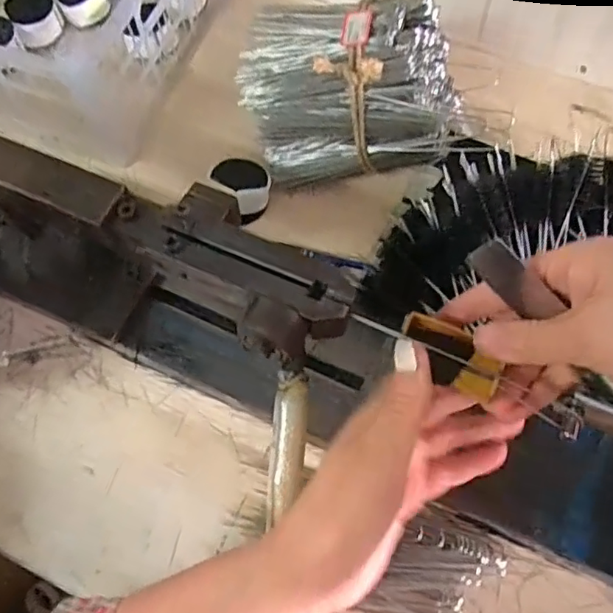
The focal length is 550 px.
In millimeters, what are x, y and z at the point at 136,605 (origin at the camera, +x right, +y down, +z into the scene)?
(-80, 141, 256)

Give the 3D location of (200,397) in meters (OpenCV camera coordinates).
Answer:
(-0.082, 0.071, 0.426)

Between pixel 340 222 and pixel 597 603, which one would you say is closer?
pixel 597 603

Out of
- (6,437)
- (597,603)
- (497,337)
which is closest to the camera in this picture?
(497,337)

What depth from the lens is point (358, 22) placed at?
44.4 cm

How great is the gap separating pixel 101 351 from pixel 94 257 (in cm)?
9.3

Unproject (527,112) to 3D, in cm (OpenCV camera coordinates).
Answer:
(21.5, -18.9, 53.3)

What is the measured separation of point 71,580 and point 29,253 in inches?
9.31

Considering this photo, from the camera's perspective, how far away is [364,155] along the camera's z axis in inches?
18.12

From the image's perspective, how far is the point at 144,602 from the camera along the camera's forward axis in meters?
0.26

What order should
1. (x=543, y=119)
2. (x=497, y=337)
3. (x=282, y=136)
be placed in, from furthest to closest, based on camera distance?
1. (x=543, y=119)
2. (x=282, y=136)
3. (x=497, y=337)

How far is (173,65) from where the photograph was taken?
55.7cm

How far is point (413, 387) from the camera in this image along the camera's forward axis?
9.69 inches

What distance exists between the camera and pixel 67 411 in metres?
0.43

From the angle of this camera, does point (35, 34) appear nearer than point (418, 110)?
No

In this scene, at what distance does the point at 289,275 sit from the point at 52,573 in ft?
0.91

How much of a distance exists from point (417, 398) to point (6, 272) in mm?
333

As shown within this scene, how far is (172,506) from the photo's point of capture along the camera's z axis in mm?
396

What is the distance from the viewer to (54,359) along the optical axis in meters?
0.44

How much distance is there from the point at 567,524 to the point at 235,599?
0.741 feet

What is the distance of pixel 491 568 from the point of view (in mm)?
371

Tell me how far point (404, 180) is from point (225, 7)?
27.9cm
